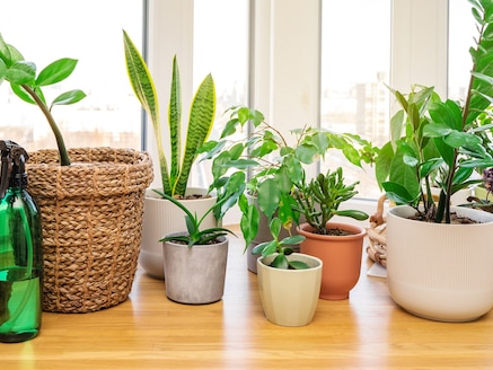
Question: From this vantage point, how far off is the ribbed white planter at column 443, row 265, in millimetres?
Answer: 1143 millimetres

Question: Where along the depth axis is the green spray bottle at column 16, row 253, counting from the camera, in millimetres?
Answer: 1110 millimetres

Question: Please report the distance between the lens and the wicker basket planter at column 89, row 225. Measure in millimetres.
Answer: 1148 millimetres

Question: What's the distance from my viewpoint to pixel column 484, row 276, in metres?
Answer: 1.147 metres

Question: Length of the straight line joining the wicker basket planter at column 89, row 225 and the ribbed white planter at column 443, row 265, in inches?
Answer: 18.2 inches

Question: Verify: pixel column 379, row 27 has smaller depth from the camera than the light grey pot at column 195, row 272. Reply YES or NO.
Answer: NO

